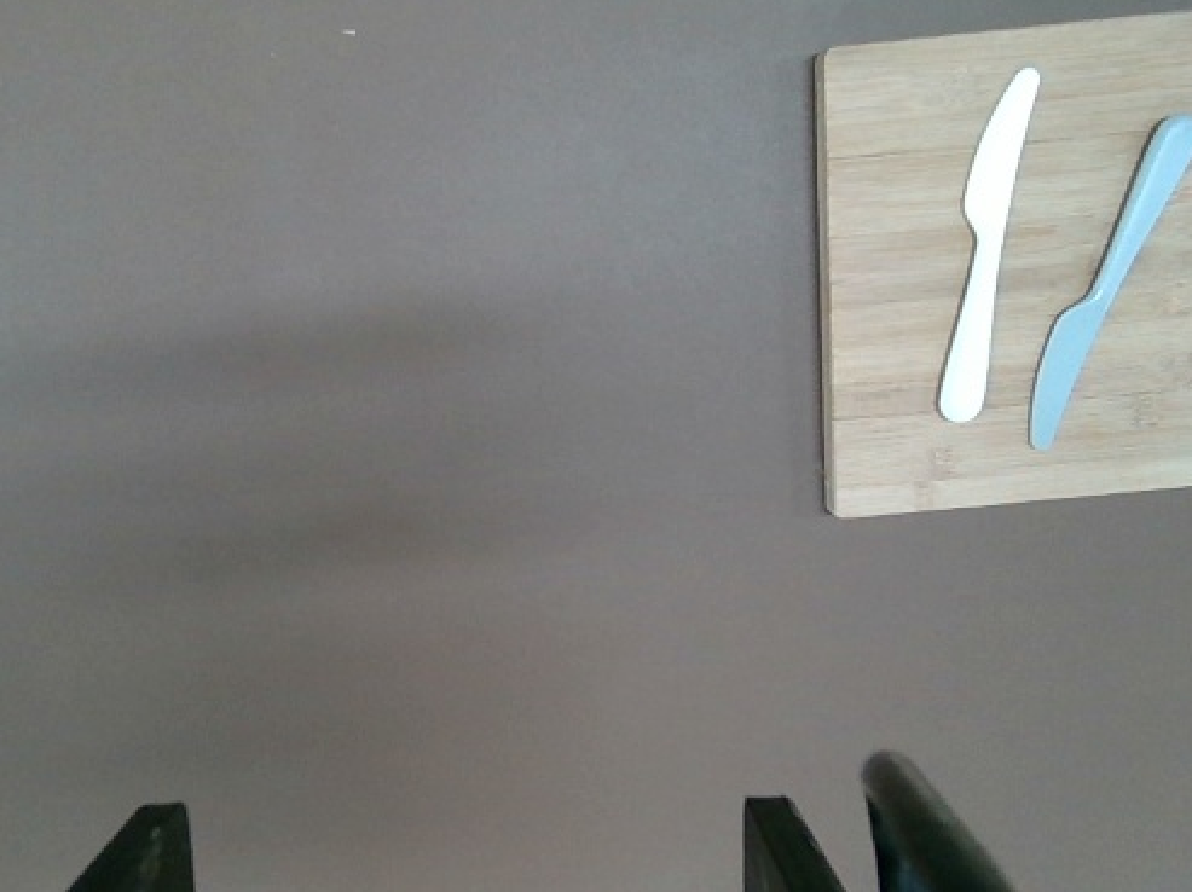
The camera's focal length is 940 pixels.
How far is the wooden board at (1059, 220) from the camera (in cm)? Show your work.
True size ≈ 24.0 cm
Endpoints: (1055, 25), (1066, 496)
Size in pixels = √((1066 - 1055)² + (496 - 25)²) = 471 px
Distance from the camera = focal length · true size / size in pixels = 940 · 24.0 / 471 = 47.9 cm
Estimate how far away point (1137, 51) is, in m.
0.451
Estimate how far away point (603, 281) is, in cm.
48.4
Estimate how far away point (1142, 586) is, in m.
0.525
